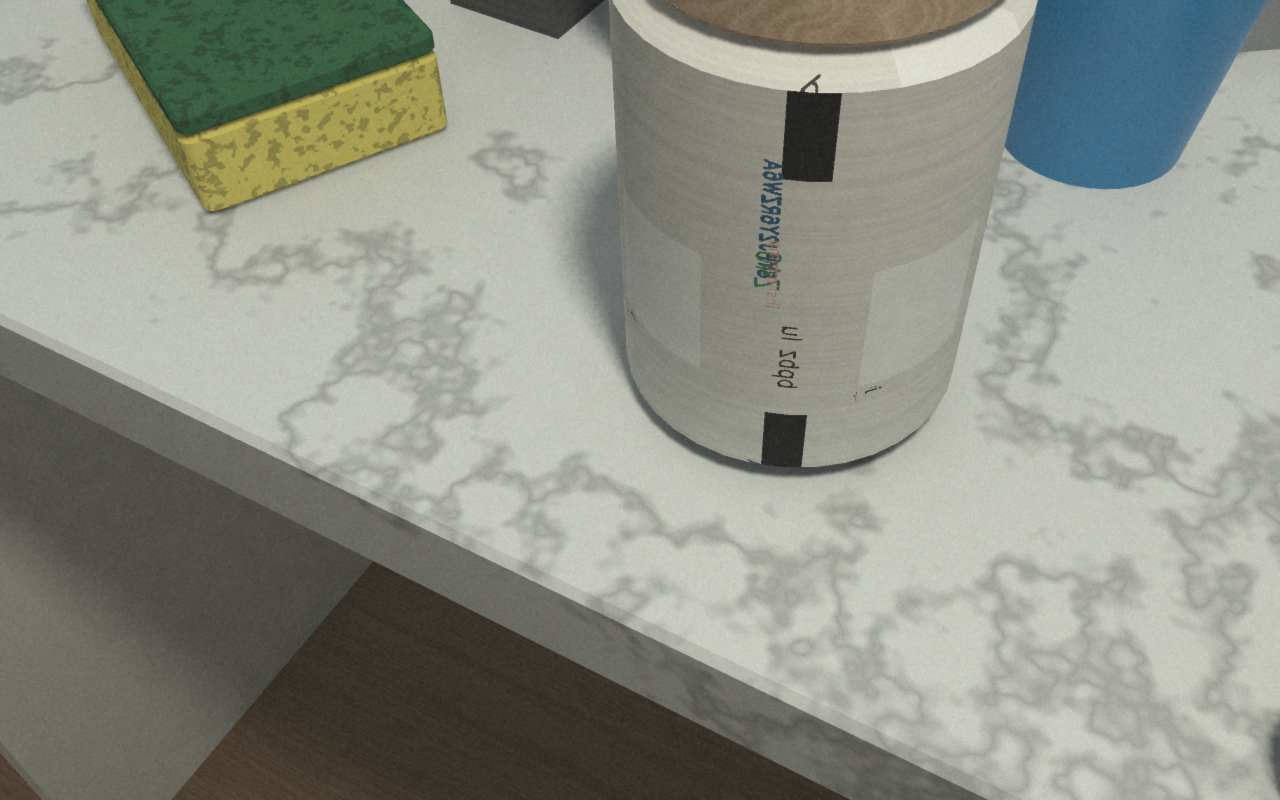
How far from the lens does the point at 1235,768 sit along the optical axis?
22.7cm

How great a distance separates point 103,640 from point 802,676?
2.206ft

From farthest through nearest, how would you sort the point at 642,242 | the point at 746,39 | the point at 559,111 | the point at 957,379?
1. the point at 559,111
2. the point at 957,379
3. the point at 642,242
4. the point at 746,39

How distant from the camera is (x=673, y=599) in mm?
255

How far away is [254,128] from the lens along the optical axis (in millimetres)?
330

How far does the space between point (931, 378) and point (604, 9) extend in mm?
201

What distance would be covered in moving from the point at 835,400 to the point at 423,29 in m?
0.167

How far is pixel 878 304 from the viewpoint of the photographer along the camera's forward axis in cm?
23.6

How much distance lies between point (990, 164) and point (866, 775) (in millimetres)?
119

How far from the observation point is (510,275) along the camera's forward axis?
12.67 inches

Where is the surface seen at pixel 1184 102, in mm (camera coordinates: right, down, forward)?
(137, -75, 315)

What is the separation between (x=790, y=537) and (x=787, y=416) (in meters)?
0.027

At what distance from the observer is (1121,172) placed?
1.093 feet

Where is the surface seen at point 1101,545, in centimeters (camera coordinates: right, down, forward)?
(9.6, 3.0, 26.1)

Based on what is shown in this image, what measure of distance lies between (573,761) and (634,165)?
2.519 feet

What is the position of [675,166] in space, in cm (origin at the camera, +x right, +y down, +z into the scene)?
(0.6, -4.2, 22.3)

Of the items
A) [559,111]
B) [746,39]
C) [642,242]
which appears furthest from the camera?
[559,111]

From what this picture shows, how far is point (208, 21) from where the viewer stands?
34.7cm

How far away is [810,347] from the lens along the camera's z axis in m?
0.242

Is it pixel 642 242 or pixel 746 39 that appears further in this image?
pixel 642 242

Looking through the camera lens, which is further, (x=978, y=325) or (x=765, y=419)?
(x=978, y=325)

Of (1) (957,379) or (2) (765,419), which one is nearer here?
(2) (765,419)

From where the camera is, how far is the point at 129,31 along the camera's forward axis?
345mm
